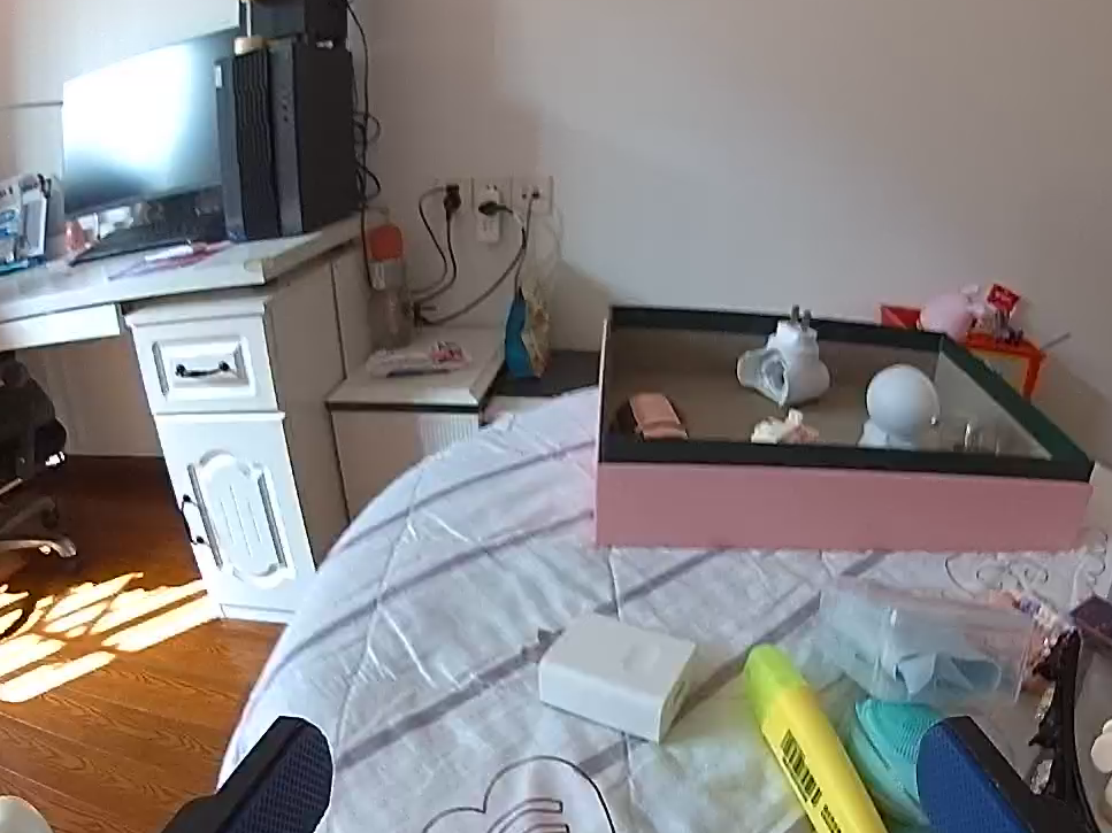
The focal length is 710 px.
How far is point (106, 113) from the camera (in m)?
1.105
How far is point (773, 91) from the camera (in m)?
1.245
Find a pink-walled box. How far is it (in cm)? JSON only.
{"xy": [1002, 480], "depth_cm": 33.9}
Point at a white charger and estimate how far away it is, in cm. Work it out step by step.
Location: (606, 672)
Edge pixels: (546, 653), (684, 695)
Size in the image = √((684 − 546)² + (695 − 653)²) = 144 px
Physical size ≈ 5.3 cm
Distance = focal length × physical size / size in the image = 710 × 5.3 / 144 = 26.1 cm
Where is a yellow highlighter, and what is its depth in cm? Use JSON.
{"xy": [817, 765], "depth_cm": 21.7}
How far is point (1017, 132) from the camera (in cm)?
122.4
